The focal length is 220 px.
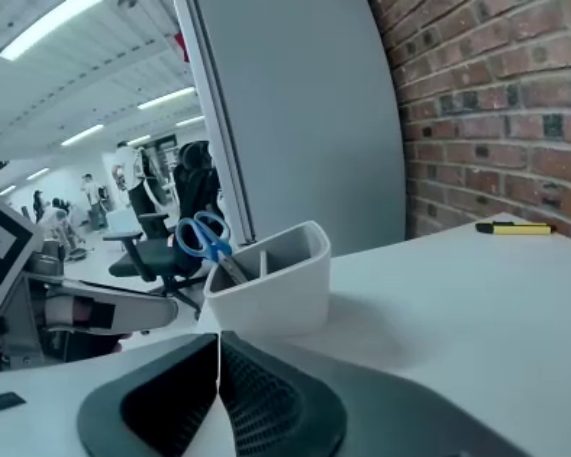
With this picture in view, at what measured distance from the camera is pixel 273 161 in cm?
56.3

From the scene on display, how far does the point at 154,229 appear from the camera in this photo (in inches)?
62.57

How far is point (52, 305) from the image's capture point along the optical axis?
9.2 cm

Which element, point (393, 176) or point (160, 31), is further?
point (160, 31)

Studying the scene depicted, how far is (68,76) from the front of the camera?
167.6 centimetres

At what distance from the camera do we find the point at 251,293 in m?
0.188

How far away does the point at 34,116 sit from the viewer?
1764mm

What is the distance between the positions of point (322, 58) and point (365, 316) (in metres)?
0.597

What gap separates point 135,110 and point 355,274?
437.8 centimetres

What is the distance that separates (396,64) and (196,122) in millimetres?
3877

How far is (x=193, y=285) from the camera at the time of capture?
164.5 centimetres

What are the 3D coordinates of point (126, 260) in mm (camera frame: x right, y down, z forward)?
(-973, 210, 1117)

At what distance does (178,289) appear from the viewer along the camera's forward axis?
143.4 cm

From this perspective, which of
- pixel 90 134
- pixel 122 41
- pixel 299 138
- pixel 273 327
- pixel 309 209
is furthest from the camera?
pixel 90 134

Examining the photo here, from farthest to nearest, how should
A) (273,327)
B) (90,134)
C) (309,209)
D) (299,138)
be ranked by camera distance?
(90,134) > (309,209) > (299,138) > (273,327)

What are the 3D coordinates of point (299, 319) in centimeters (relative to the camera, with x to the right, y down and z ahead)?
(1.6, 8.7, 20.6)

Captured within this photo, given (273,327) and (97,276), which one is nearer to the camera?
(273,327)

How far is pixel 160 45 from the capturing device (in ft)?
6.806

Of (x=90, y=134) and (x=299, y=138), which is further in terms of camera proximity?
(x=90, y=134)

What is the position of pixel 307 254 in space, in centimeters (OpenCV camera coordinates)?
(2.7, 3.1, 26.6)

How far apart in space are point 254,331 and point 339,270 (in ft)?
0.547

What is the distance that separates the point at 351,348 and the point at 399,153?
60.5 centimetres

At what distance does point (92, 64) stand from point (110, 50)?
0.385 meters
